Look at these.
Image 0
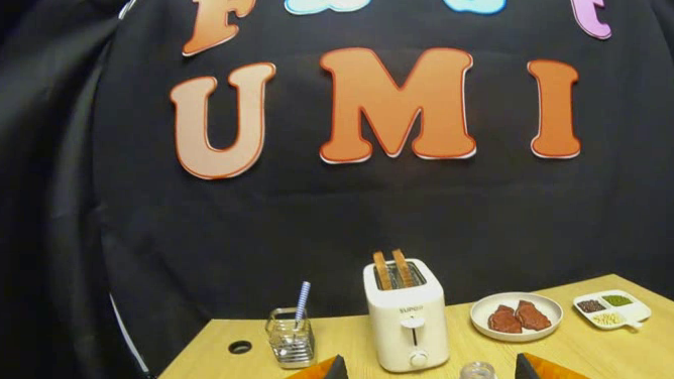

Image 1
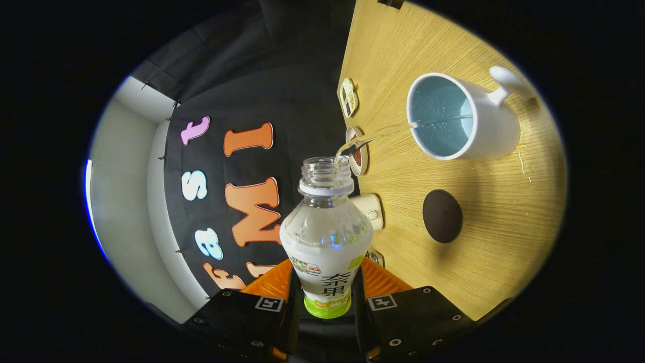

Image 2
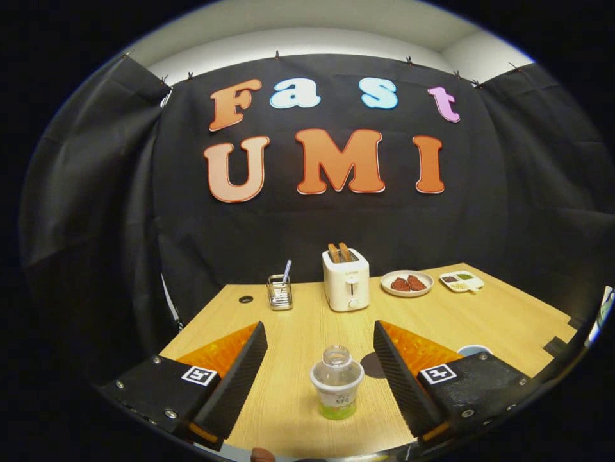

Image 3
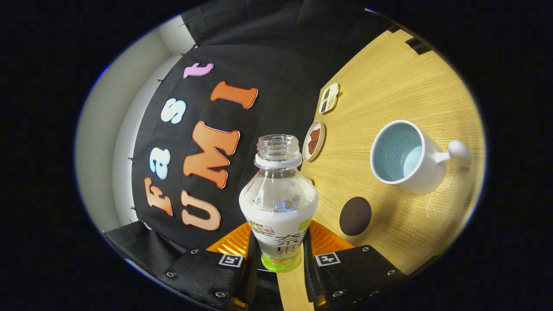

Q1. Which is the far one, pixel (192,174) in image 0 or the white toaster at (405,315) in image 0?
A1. pixel (192,174) in image 0

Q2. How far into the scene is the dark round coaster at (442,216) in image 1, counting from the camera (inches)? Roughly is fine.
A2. 8

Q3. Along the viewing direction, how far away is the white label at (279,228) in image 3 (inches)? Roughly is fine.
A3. 3

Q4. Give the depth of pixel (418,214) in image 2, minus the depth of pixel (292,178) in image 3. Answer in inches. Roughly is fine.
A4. 28

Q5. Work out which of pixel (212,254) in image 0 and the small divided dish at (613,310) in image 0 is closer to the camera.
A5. small divided dish at (613,310) in image 0

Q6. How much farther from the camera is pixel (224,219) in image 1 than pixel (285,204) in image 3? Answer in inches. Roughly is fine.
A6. 26

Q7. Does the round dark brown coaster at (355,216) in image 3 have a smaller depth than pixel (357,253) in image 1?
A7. No

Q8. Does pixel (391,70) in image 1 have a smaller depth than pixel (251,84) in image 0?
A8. Yes

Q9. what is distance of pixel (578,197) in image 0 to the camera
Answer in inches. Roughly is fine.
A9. 27

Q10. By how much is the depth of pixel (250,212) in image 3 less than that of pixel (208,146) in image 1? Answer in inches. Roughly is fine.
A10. 26

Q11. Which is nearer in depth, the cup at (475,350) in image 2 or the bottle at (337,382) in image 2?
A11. bottle

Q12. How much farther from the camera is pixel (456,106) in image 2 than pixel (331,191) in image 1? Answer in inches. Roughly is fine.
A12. 25

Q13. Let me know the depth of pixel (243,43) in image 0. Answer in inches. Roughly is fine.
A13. 29

